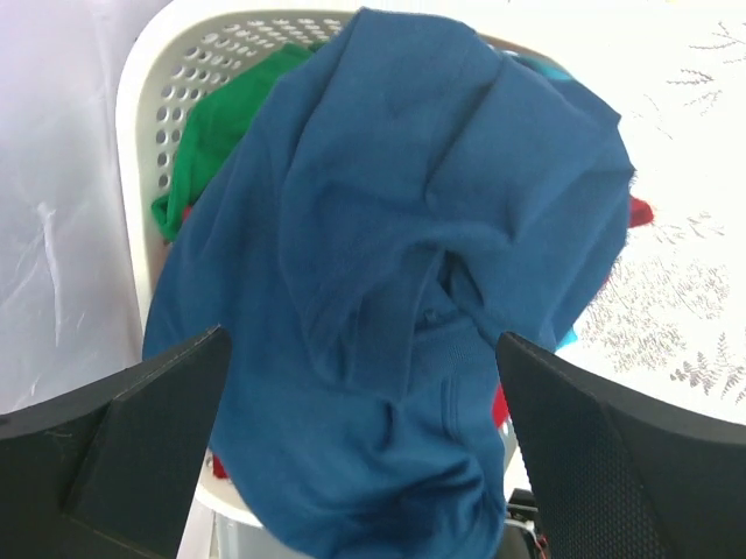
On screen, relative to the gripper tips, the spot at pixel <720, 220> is higher.
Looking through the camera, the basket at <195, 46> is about 21.1 centimeters away.
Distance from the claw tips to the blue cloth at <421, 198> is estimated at 5.2 centimeters.
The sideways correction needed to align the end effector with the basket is 7.8 centimeters to the left.
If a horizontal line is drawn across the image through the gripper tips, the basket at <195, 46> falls above it.
